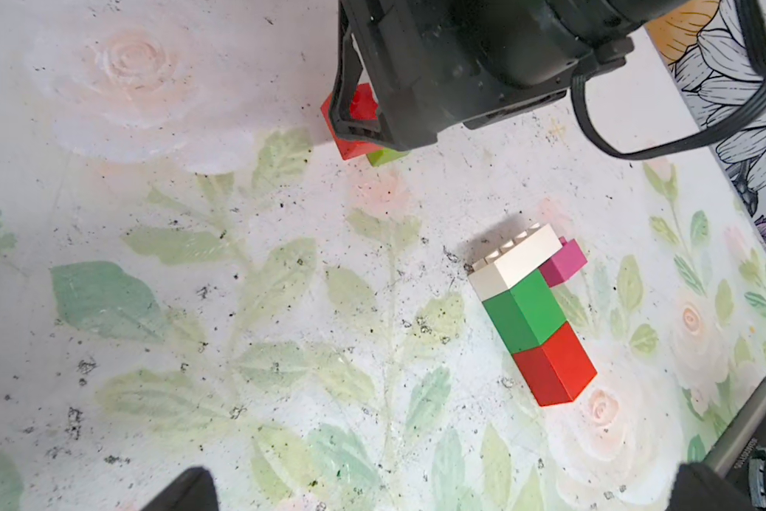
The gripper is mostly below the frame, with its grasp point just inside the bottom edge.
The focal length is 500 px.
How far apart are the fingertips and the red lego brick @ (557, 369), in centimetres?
Approximately 23 centimeters.
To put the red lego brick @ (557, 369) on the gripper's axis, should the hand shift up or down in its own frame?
Down.
